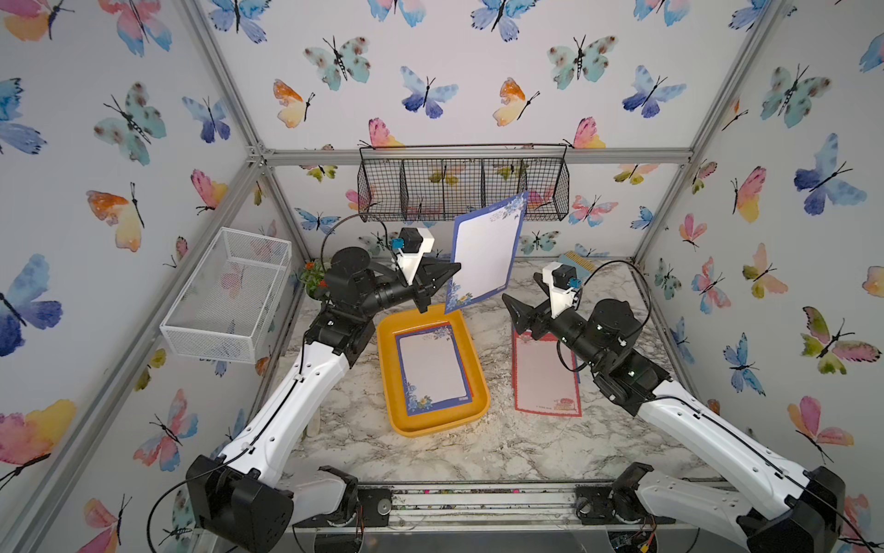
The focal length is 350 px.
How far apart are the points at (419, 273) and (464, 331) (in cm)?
42.8
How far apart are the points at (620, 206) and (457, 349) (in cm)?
69.3
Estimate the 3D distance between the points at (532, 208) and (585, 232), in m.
0.214
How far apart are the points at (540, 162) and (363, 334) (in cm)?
70.0
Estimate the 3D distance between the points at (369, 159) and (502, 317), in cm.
59.4
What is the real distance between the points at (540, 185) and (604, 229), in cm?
32.3
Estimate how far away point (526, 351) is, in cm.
99.3
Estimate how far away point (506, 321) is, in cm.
107.1
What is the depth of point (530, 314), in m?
0.590
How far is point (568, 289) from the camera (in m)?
0.559
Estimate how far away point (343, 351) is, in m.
0.499
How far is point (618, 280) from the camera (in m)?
1.181
